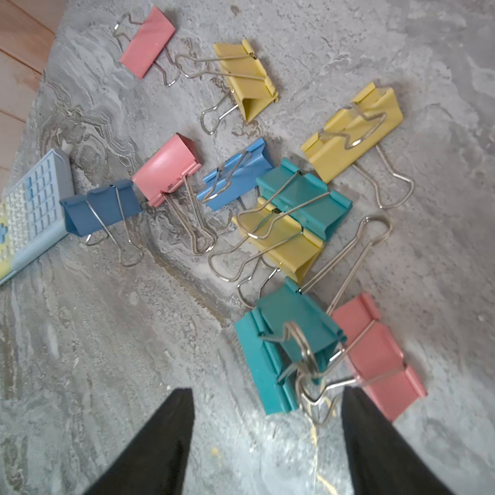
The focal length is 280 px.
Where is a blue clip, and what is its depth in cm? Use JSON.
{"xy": [248, 166], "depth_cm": 17.0}
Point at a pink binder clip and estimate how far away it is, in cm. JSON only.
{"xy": [154, 33], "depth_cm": 23.2}
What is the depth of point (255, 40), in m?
0.20
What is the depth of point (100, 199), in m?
0.20
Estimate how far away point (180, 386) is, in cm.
19.7
